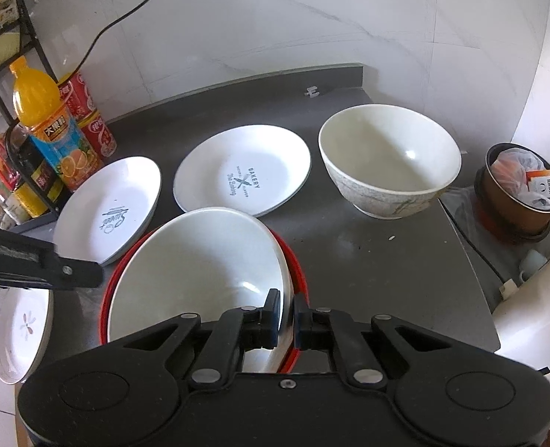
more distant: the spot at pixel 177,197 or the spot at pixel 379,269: the spot at pixel 177,197
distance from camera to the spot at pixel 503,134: 59.0cm
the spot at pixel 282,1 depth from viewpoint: 35.0cm
